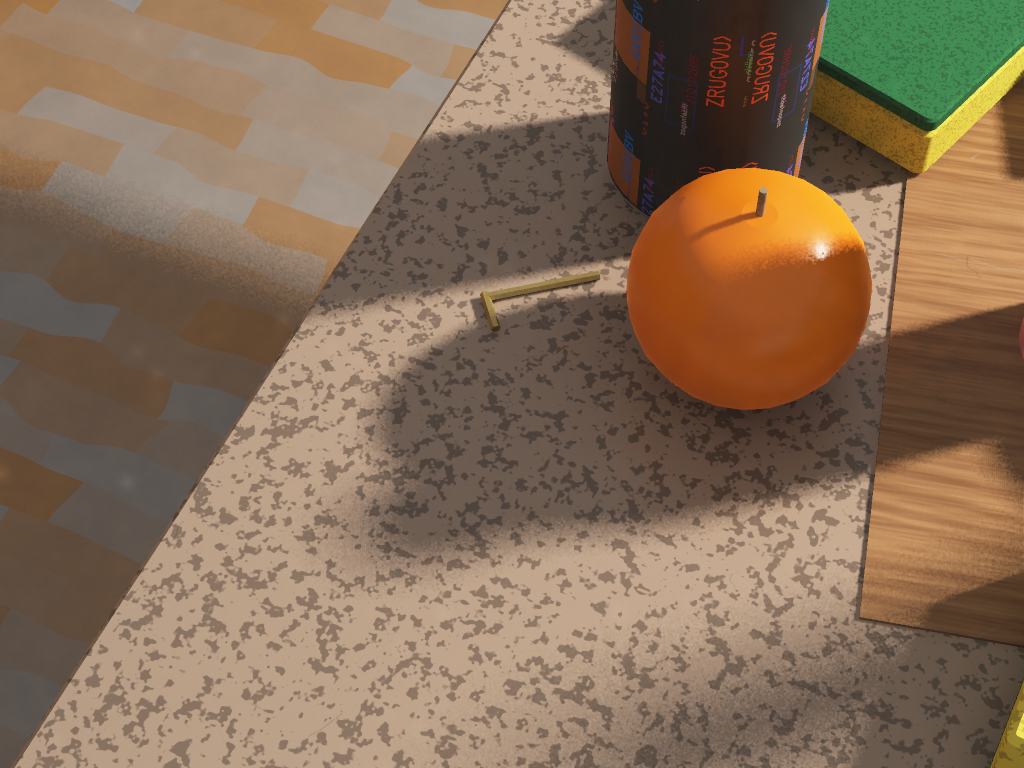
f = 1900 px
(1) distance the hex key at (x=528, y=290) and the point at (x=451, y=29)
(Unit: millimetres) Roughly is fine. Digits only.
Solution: 1185
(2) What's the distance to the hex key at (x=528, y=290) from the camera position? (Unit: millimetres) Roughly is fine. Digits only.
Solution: 620
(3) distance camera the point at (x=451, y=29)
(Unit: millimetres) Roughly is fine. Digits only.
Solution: 1765
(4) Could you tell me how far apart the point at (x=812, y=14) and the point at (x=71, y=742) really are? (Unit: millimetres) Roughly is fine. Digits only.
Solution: 302
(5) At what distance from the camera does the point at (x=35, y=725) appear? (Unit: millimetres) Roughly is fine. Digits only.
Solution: 1340
